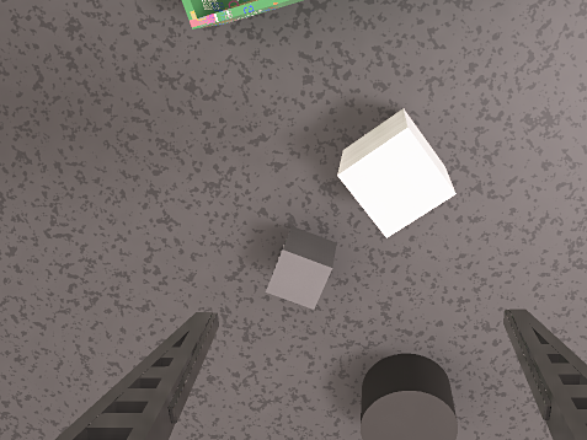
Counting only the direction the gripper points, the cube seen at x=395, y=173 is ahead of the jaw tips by 7.0 cm.
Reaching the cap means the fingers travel 2.1 cm to the right, 11.1 cm down and 7.6 cm forward.
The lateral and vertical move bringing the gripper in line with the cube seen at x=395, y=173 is 1.3 cm to the right and 1.2 cm up.
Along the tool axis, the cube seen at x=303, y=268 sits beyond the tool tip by 8.0 cm.
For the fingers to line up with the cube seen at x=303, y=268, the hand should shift 2.6 cm to the left.
